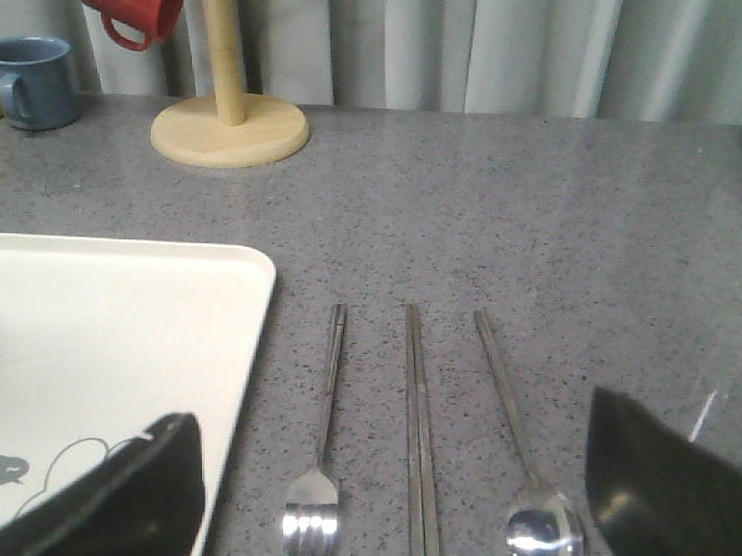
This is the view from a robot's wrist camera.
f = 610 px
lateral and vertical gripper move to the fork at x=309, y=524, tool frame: left: 4.0 centimeters / down: 13.2 centimeters
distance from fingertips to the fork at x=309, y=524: 18.9 centimeters
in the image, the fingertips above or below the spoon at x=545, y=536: above
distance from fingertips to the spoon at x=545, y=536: 20.4 centimeters
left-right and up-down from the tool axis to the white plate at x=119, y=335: left: 16.9 centimeters / down: 9.1 centimeters
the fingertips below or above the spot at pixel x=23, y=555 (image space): above
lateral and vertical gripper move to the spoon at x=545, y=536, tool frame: right: 6.9 centimeters / down: 14.0 centimeters
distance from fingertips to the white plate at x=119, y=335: 31.0 centimeters
